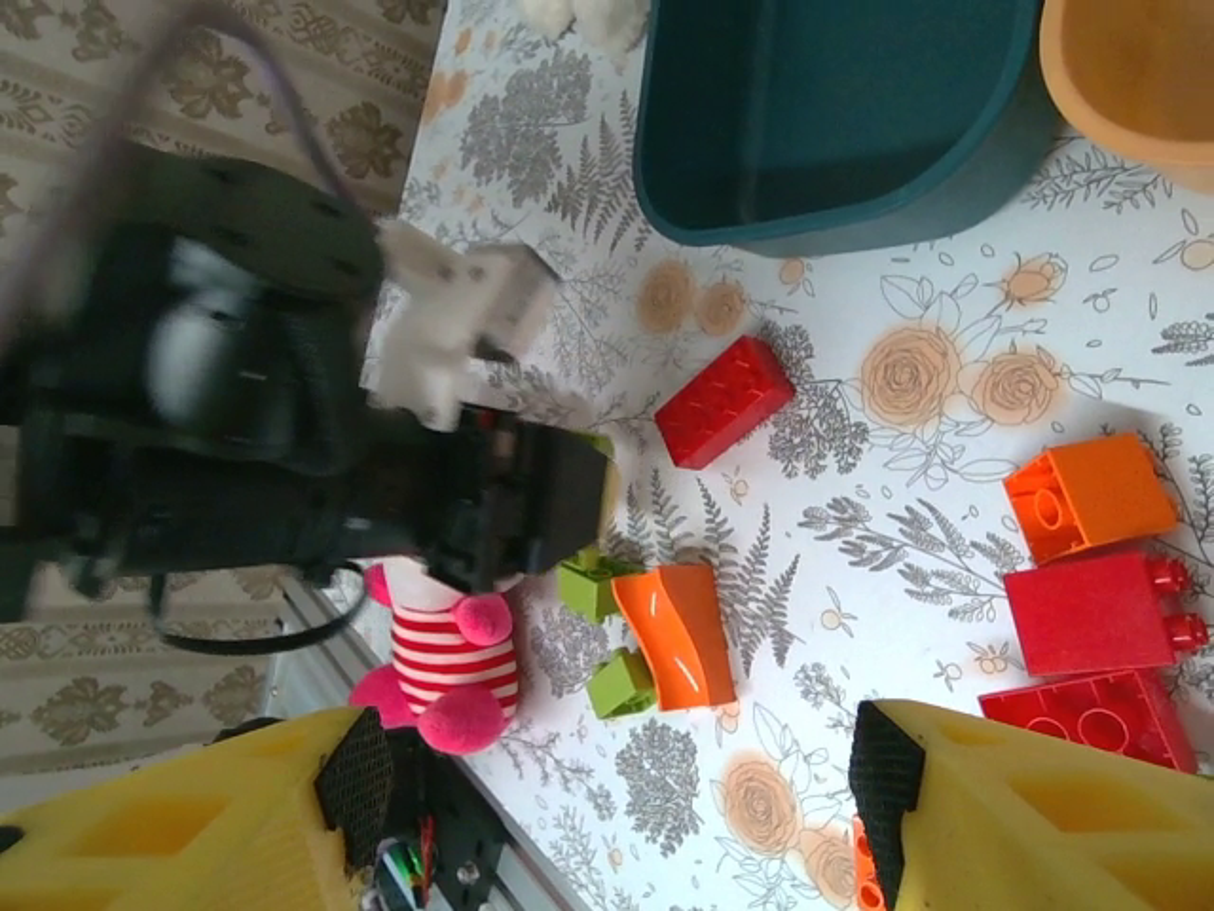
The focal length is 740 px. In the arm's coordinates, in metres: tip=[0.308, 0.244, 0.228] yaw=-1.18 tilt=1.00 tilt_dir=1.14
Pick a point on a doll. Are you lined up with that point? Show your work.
Doll: pixel (446, 655)
Going straight down, the gripper lands at: (1070, 664)
Gap right in the image ~ -0.310 m
Gap up in the image ~ -0.001 m
Image right, in the arm's axes = (cos(yaw), sin(yaw)) = (cos(-1.18), sin(-1.18)) = (0.381, -0.925)
Image up, in the arm's axes = (-sin(yaw), cos(yaw)) = (0.925, 0.381)
Move = gap right * image right + gap up * image up = -0.310 * (0.381, -0.925) + (-0.001) * (0.925, 0.381) = (-0.119, 0.286) m
Target = tip + move = (0.308, 0.244) + (-0.119, 0.286) = (0.189, 0.530) m
Length of the move = sqrt((-0.119)**2 + 0.286**2) = 0.310 m
Lined up (within 0.02 m)? 0.310 >= 0.02, so no
